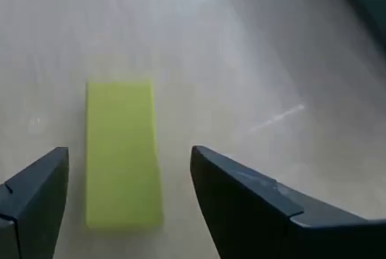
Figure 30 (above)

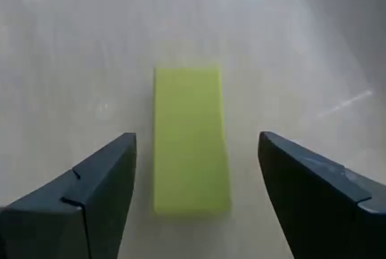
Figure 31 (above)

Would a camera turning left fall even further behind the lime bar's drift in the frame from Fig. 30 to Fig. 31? yes
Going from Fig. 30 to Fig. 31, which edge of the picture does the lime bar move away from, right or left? left
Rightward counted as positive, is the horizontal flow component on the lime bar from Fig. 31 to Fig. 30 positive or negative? negative
